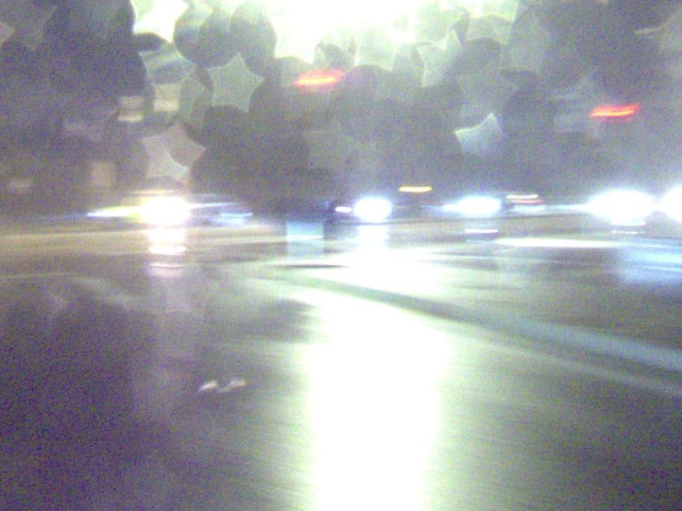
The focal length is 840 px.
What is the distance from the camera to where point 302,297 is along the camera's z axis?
456 inches

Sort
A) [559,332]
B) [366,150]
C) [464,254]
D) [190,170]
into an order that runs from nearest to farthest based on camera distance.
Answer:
[559,332], [464,254], [366,150], [190,170]

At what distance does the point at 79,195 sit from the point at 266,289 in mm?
38073

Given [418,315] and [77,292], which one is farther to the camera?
[77,292]

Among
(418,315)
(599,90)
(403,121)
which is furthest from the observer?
(403,121)

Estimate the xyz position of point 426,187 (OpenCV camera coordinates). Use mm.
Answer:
(6733, -5365, 69513)

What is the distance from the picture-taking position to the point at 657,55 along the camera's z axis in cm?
2160

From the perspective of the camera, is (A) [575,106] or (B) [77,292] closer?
(B) [77,292]

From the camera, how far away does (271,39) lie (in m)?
15.3

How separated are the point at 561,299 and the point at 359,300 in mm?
2504

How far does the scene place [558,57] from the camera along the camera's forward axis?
73.3 ft

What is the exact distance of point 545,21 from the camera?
22188 mm

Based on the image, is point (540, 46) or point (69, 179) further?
point (69, 179)

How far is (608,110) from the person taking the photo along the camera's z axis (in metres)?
22.2

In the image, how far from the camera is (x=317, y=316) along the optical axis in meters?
10.0

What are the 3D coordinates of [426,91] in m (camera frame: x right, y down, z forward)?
(6.81, -13.08, 69.69)

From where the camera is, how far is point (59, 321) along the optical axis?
10009mm

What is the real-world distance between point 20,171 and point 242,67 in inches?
666

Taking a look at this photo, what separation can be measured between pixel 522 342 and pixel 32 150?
150ft

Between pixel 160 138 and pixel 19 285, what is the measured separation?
1754 inches

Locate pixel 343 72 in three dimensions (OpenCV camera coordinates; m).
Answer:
(0.03, -3.27, 15.41)

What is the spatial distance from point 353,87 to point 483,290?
5765mm

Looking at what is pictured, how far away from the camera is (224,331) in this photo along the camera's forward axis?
8943 mm
